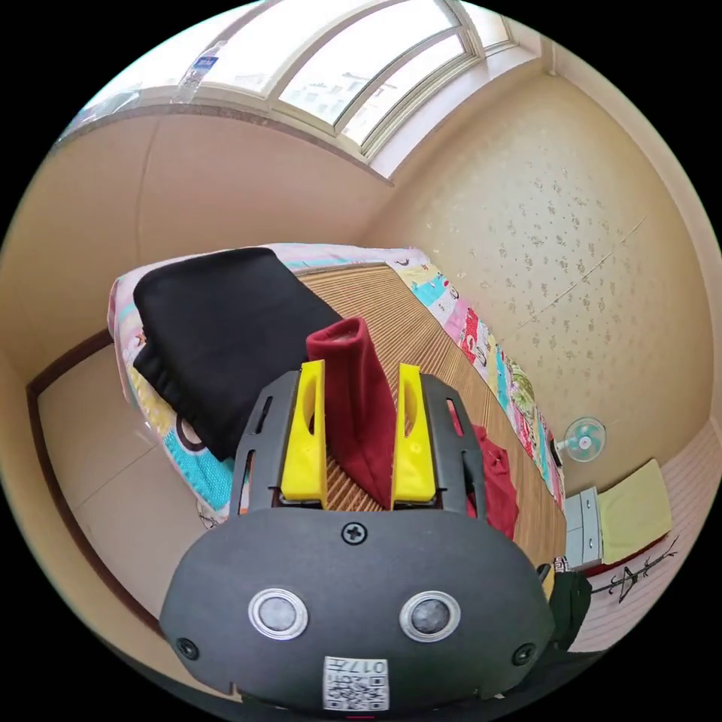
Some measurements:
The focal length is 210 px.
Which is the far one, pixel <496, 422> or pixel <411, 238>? Pixel <411, 238>
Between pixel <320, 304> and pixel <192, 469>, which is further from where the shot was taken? Pixel <320, 304>
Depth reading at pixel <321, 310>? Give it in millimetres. ~388 millimetres
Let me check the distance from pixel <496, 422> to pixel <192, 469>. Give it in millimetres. ~1046 millimetres
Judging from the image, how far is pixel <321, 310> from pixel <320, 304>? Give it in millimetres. ~18 millimetres
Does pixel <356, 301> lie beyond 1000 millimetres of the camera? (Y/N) N
